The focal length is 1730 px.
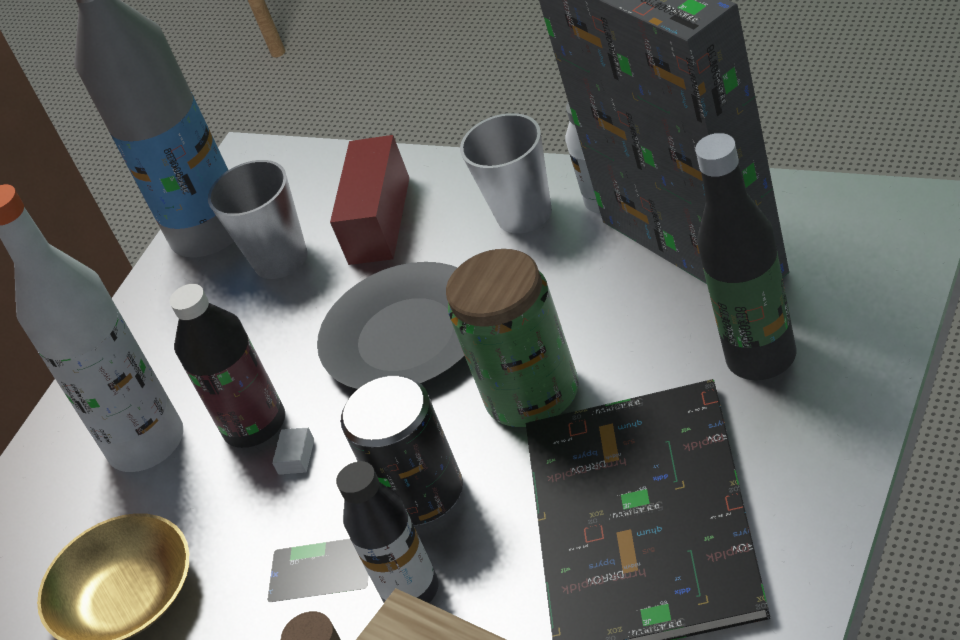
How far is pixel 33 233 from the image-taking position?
1400 mm

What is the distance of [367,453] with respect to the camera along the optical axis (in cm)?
136.3

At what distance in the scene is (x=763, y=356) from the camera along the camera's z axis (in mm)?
1419

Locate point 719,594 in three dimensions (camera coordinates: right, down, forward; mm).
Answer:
(178, 204, 1284)

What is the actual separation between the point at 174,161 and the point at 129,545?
1.288 ft

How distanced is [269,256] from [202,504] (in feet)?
0.910

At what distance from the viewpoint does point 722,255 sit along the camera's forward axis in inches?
52.99

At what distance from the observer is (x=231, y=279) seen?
171.3 cm

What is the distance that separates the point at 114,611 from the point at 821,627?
58.3 cm

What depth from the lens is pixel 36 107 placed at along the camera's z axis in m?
2.000

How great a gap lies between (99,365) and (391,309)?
0.285m

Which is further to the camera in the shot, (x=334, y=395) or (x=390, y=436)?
(x=334, y=395)

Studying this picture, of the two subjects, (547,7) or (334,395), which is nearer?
(547,7)

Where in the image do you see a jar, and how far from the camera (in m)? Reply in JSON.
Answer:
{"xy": [511, 337], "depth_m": 1.389}

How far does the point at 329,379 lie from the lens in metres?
1.576

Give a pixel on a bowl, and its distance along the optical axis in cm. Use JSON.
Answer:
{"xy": [114, 579], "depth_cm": 146.7}

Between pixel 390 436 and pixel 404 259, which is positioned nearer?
pixel 390 436

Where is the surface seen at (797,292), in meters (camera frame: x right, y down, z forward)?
(0.275, -0.024, 1.498)

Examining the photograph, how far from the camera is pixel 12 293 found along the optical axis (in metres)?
1.996
